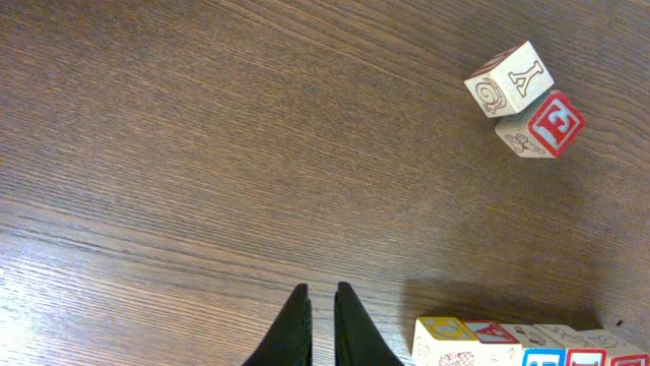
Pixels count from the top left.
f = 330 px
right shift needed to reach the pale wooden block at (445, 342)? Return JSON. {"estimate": true}
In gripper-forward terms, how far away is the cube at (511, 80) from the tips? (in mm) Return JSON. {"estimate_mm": 127}
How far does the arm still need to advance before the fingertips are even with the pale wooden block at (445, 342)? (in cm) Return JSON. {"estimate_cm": 7}
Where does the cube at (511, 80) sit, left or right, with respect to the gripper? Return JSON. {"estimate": "right"}
